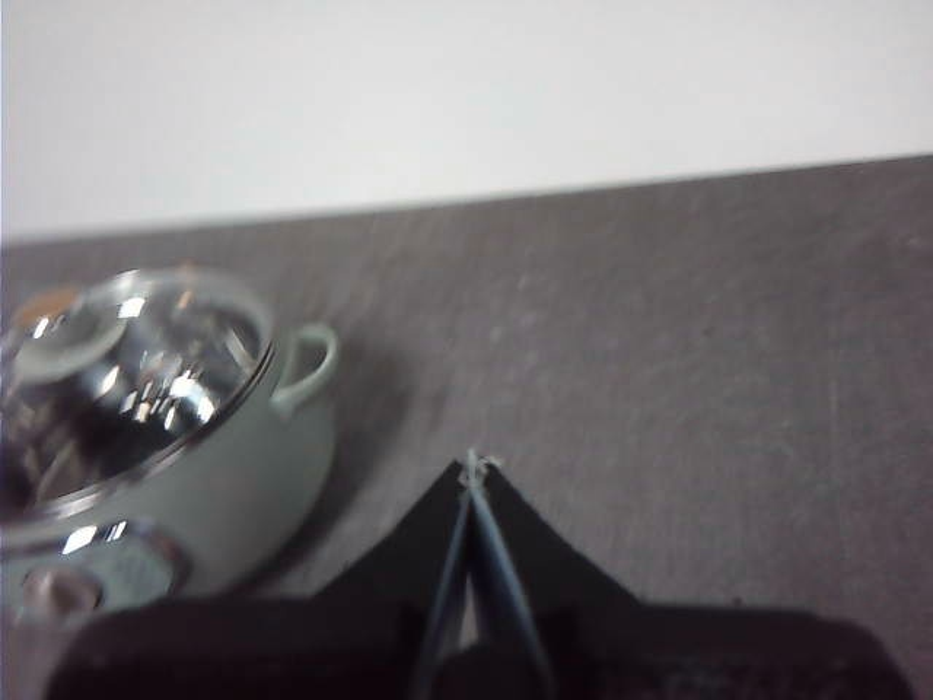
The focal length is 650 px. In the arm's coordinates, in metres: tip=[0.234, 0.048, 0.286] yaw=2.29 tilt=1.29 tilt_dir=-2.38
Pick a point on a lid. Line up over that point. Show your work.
Lid: pixel (121, 368)
Spot straight below the gripper: below the picture
Gap right in the picture ≈ -0.292 m
Gap up in the picture ≈ 0.290 m
Picture right, in the arm's axes = (cos(yaw), sin(yaw)) = (cos(2.29), sin(2.29)) = (-0.659, 0.752)
Picture up, in the arm's axes = (-sin(yaw), cos(yaw)) = (-0.752, -0.659)
Move = gap right · picture right + gap up · picture up = -0.292 · (-0.659, 0.752) + 0.290 · (-0.752, -0.659) = (-0.026, -0.411) m
New position = tip + move = (0.234, 0.048) + (-0.026, -0.411) = (0.208, -0.363) m
Distance to move = √((-0.026)² + (-0.411)²) = 0.412 m
Already lined up (within 0.02 m)? 0.412 ≥ 0.02, so no
